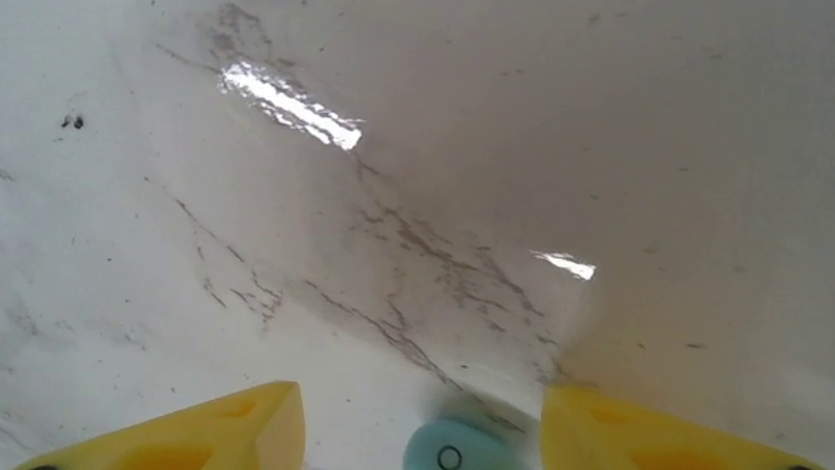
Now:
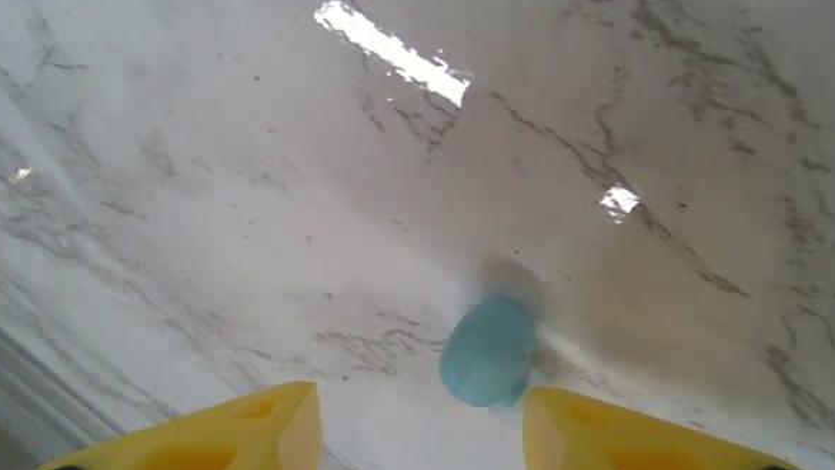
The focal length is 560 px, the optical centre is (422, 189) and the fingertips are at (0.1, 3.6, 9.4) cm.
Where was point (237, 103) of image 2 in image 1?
[93, 278]
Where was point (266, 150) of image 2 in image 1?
[124, 317]
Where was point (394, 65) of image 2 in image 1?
[225, 256]
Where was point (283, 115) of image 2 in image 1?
[136, 289]
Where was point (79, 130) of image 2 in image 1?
out of view
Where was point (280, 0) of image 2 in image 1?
[122, 202]
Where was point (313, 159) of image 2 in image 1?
[167, 325]
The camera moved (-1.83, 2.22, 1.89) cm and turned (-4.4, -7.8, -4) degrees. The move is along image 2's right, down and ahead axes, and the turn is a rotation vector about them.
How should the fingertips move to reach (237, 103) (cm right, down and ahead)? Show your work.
Match in image 1: (93, 278)
Lens distortion: small
With the camera's turn undone = (93, 278) rotated by (4.4, 7.8, 4) degrees = (187, 211)
Disparity in y = 211 - 103 = 108 px
Pixels from centre = 211 - 189 = 22 px
Depth = (focal length * move down - pixels from centre * move ahead) / disparity = (560 * 2.22 - 22 * 1.89) / 108 = (1243.2 - 41.58) / 108 = 1201.62 / 108 = 11.1 cm
Right of the camera = (x - centre x) * depth / focal length = (237 - 422) * 11.1 / 560 = -3.7 cm
Down from the camera = (y - centre y) * depth / focal length = (103 - 189) * 11.1 / 560 = -1.7 cm
From the fingertips = (right, down, depth) - fingertips = (-3.7, -1.7, 11.1) - (0.1, 3.6, 9.4) = (-3.8, -5.3, 1.7) cm
Between the fingers? no
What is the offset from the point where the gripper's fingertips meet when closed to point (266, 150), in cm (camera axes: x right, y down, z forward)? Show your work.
Match in image 1: (124, 317)
Lens distortion: small
With the camera's turn undone = (124, 317) rotated by (4.4, 7.8, 4) degrees = (213, 249)
Disparity in y = 249 - 150 = 99 px
Pixels from centre = 249 - 189 = 60 px
Depth = (focal length * move down - pixels from centre * move ahead) / disparity = (560 * 2.22 - 60 * 1.89) / 99 = (1243.2 - 113.4) / 99 = 1129.8 / 99 = 11.4 cm
Right of the camera = (x - centre x) * depth / focal length = (266 - 422) * 11.4 / 560 = -3.2 cm
Down from the camera = (y - centre y) * depth / focal length = (150 - 189) * 11.4 / 560 = -0.8 cm
From the fingertips = (right, down, depth) - fingertips = (-3.2, -0.8, 11.4) - (0.1, 3.6, 9.4) = (-3.3, -4.4, 2.0) cm
Between the fingers? no
